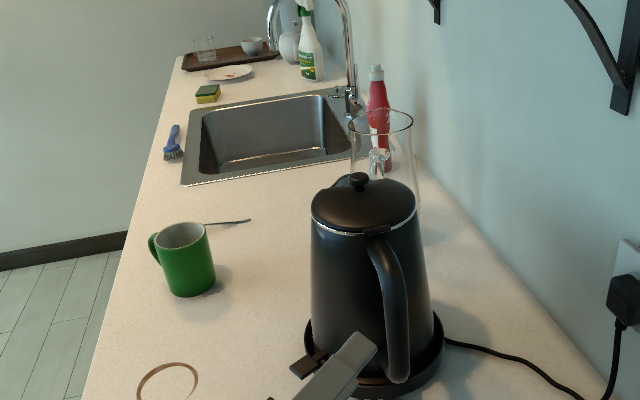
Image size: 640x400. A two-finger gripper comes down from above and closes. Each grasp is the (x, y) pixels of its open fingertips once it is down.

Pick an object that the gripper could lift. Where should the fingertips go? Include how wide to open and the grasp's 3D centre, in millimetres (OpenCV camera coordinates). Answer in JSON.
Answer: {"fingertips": [[155, 259], [212, 242]], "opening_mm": 90, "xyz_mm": [-211, 79, 821]}

